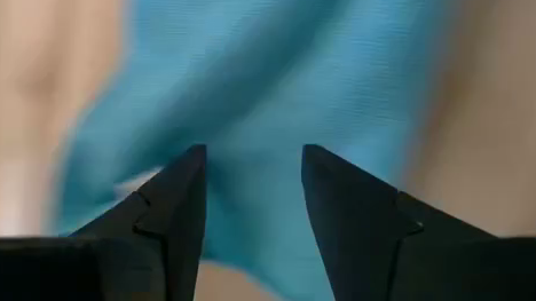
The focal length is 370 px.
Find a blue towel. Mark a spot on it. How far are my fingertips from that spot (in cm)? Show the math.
Where the fingertips would meet: at (260, 163), depth ≈ 11.0 cm
Blue towel: at (288, 2), depth ≈ 14.8 cm
Ahead = object depth − fingertip depth = 14.8 − 11.0 = 3.8 cm
Right of the fingertips ≈ 1.5 cm
Down from the fingertips ≈ -5.7 cm
Total distance = √(ahead² + right² + down²) = √(3.8² + 1.5² + (-5.7)²) = 7.0 cm
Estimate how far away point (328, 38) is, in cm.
15.0
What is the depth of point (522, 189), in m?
0.138
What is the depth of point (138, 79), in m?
0.176
